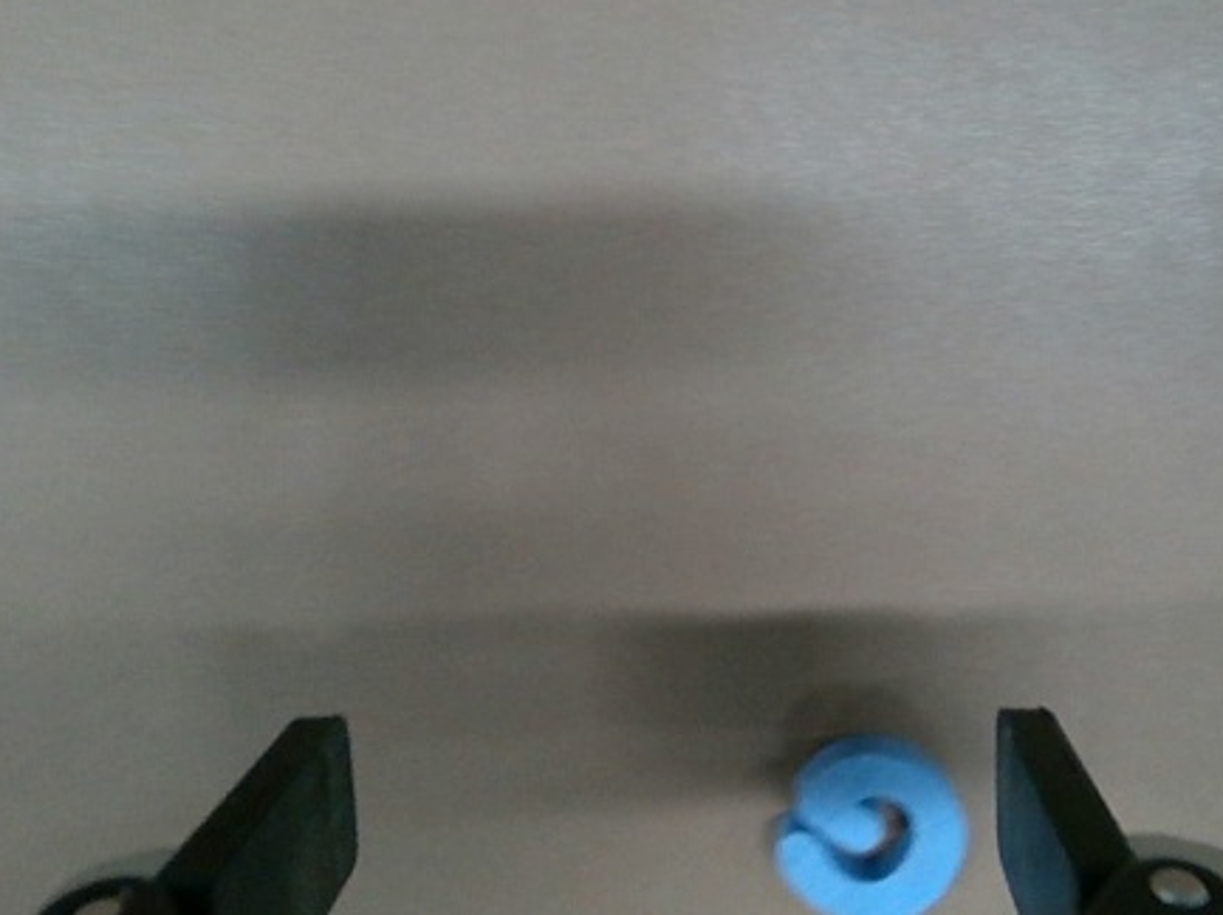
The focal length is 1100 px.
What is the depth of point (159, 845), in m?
0.202
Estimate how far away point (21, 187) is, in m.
0.190
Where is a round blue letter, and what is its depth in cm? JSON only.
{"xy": [877, 840], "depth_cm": 19.4}
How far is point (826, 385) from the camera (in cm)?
19.3
